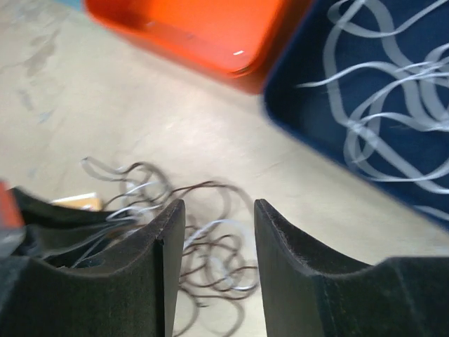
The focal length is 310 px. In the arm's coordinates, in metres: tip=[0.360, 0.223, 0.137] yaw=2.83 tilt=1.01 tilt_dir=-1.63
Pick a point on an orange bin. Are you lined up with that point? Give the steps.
Orange bin: pixel (224, 36)
Spot straight below the gripper: (273, 199)
Gap right in the image ≈ -0.043 m
Gap up in the image ≈ 0.151 m
Image right, in the arm's axes = (cos(yaw), sin(yaw)) = (cos(2.83), sin(2.83)) = (-0.952, 0.307)
Image up, in the arm's axes = (-sin(yaw), cos(yaw)) = (-0.307, -0.952)
Move = gap right * image right + gap up * image up = -0.043 * (-0.952, 0.307) + 0.151 * (-0.307, -0.952) = (-0.005, -0.157) m
Target = tip + move = (0.360, 0.223) + (-0.005, -0.157) = (0.355, 0.066) m
Length of the move = sqrt((-0.005)^2 + (-0.157)^2) = 0.157 m
Lined up (within 0.02 m)? 0.157 >= 0.02, so no
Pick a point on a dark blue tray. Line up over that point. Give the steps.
Dark blue tray: pixel (298, 109)
Spot straight below the gripper: (273, 199)
Gap right in the image ≈ 0.023 m
Gap up in the image ≈ 0.077 m
Image right, in the arm's axes = (cos(yaw), sin(yaw)) = (cos(2.83), sin(2.83)) = (-0.952, 0.307)
Image up, in the arm's axes = (-sin(yaw), cos(yaw)) = (-0.307, -0.952)
Move = gap right * image right + gap up * image up = 0.023 * (-0.952, 0.307) + 0.077 * (-0.307, -0.952) = (-0.046, -0.066) m
Target = tip + move = (0.360, 0.223) + (-0.046, -0.066) = (0.314, 0.157) m
Length of the move = sqrt((-0.046)^2 + (-0.066)^2) = 0.080 m
Lined up already (within 0.02 m)? 0.080 >= 0.02, so no
